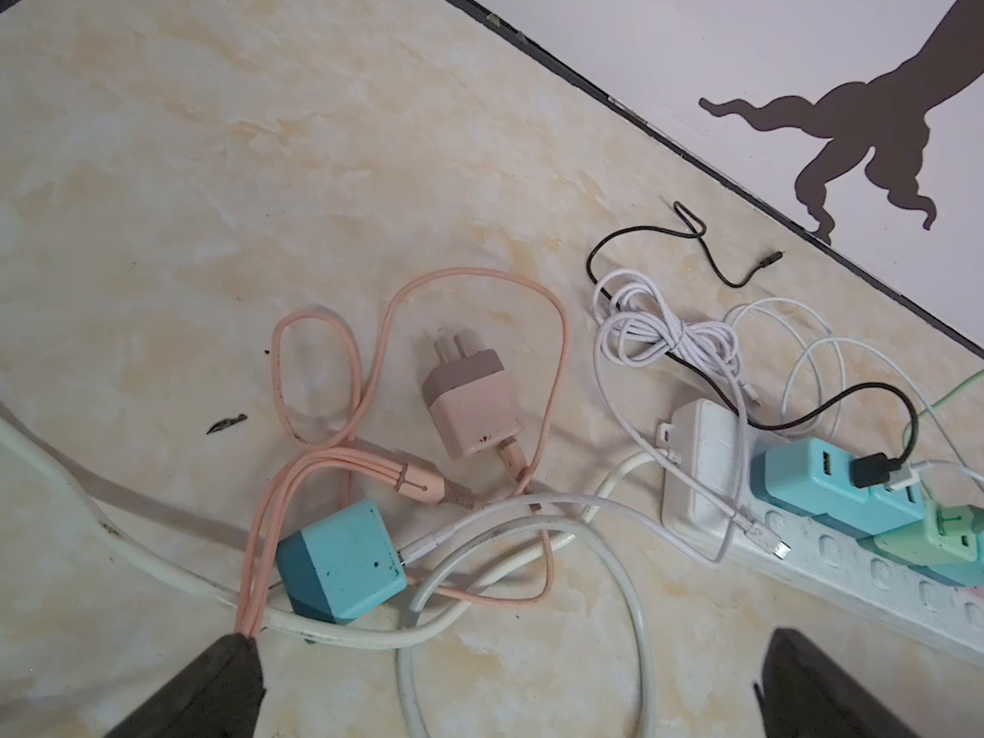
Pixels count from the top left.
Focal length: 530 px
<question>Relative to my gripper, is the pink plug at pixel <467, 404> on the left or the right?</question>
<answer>It's left for the pink plug at pixel <467, 404>.</answer>
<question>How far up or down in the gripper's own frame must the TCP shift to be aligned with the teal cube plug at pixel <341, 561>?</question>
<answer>The gripper's vertical error to the teal cube plug at pixel <341, 561>, expressed in its own frame, is 8.1 centimeters down.</answer>
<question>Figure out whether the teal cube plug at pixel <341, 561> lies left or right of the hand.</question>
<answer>Left!</answer>
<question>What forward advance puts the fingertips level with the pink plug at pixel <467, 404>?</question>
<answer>17.4 centimeters.</answer>
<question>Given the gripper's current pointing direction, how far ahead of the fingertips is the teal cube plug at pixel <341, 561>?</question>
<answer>The teal cube plug at pixel <341, 561> is 10.3 centimeters ahead.</answer>
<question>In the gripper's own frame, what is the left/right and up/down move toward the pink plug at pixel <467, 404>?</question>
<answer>In the end effector's frame, pointing the fingers straight at the pink plug at pixel <467, 404> calls for a shift of 1.7 centimeters left and 5.1 centimeters down.</answer>
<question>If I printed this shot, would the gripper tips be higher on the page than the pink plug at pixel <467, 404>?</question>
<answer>No.</answer>
